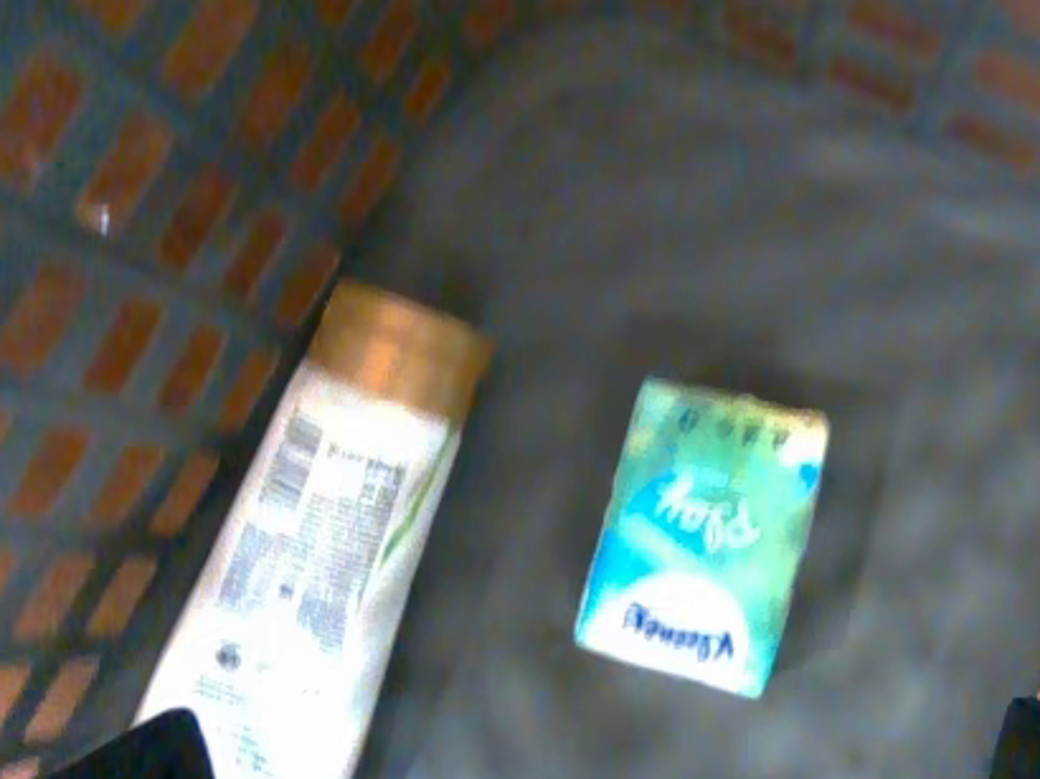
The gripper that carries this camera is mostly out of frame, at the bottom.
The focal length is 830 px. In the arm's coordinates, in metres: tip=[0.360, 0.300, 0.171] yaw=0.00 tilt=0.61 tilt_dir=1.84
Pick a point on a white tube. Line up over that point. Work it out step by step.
White tube: at (315, 559)
Where the gripper would land: (690, 650)
Offset right in the picture ≈ -0.102 m
Offset up in the picture ≈ 0.022 m
Picture right, in the arm's axes = (cos(yaw), sin(yaw)) = (cos(0.00), sin(0.00)) = (1.000, 0.000)
Picture up, in the arm's axes = (-sin(yaw), cos(yaw)) = (0.000, 1.000)
Move = offset right · picture right + offset up · picture up = -0.102 · (1.000, 0.000) + 0.022 · (0.000, 1.000) = (-0.102, 0.022) m
Goal = tip + move = (0.360, 0.300) + (-0.102, 0.022) = (0.258, 0.322) m
Length of the move = √((-0.102)² + 0.022²) = 0.104 m
Lined up before moving (within 0.02 m)? 0.104 ≥ 0.02, so no
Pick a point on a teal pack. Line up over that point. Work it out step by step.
Teal pack: at (701, 539)
Where the gripper would land: (690, 650)
Offset right in the picture ≈ 0.003 m
Offset up in the picture ≈ 0.029 m
Picture right, in the arm's axes = (cos(yaw), sin(yaw)) = (cos(0.00), sin(0.00)) = (1.000, 0.000)
Picture up, in the arm's axes = (-sin(yaw), cos(yaw)) = (0.000, 1.000)
Move = offset right · picture right + offset up · picture up = 0.003 · (1.000, 0.000) + 0.029 · (0.000, 1.000) = (0.003, 0.029) m
Goal = tip + move = (0.360, 0.300) + (0.003, 0.029) = (0.363, 0.329) m
Length of the move = √(0.003² + 0.029²) = 0.029 m
Lined up before moving (within 0.02 m)? 0.029 ≥ 0.02, so no
